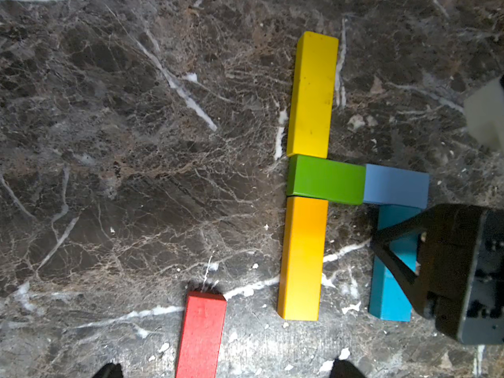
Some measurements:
Please, the length of the green block at 323,180 in inches? -> approx. 2.5 inches
Any idea how far the orange-yellow bar at 303,257 is from the light blue block at 394,185 in inches? -> approx. 3.8 inches
Calculate the distance from the yellow bar at 314,95 to the green block at 323,180. (in inches) -> approx. 2.5 inches
